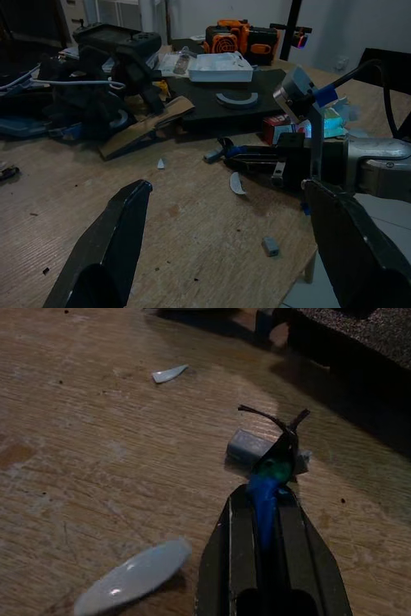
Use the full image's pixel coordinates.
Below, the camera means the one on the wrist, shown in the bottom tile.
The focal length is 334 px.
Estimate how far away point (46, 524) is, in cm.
11.5
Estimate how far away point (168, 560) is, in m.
0.101
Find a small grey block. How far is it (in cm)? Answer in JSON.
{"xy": [250, 446], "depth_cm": 12.8}
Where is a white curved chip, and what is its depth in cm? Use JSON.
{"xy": [132, 577], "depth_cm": 9.7}
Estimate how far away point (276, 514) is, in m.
0.087
